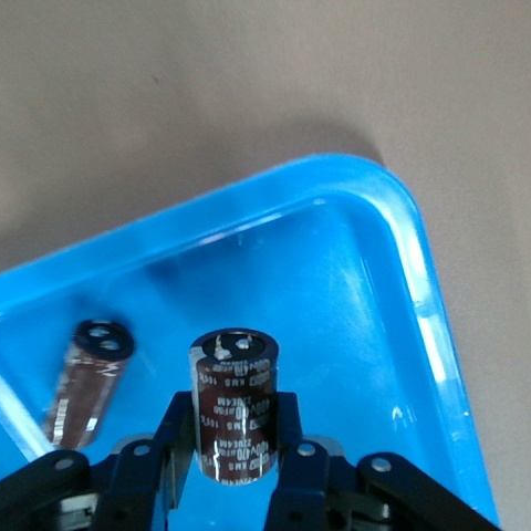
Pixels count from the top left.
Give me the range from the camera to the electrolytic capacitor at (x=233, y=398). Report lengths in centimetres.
13.7 centimetres.

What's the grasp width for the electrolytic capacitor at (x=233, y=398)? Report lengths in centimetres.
That'd be about 2.7 centimetres.

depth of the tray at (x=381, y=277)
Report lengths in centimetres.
I'd say 18.4 centimetres.

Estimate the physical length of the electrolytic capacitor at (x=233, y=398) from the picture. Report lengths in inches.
I'd say 2.1 inches.

